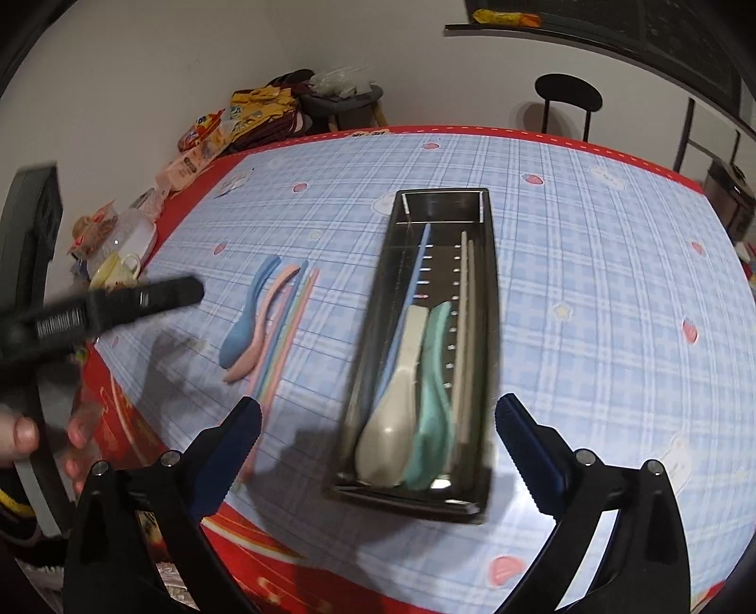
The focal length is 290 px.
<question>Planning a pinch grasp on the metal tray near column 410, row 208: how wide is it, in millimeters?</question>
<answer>That'd be about 96 millimeters.</answer>
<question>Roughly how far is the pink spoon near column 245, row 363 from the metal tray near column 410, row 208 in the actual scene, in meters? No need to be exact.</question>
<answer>0.23 meters</answer>
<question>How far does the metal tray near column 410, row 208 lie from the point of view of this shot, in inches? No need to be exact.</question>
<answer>The camera is 12 inches from the metal tray near column 410, row 208.</answer>
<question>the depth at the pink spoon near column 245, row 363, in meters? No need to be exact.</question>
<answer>I'd estimate 0.25 meters.</answer>
